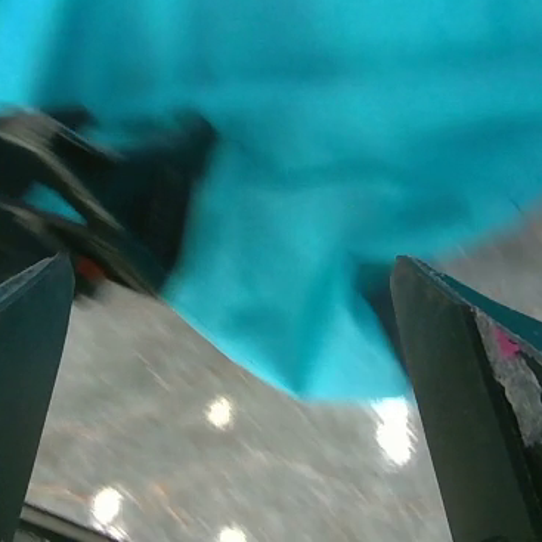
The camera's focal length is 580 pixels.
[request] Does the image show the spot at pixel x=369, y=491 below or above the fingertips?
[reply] below
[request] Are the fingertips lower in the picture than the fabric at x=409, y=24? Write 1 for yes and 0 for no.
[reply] 1
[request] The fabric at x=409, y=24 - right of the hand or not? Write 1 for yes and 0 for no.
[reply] 1
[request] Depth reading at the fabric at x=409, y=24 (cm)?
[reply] 22.7
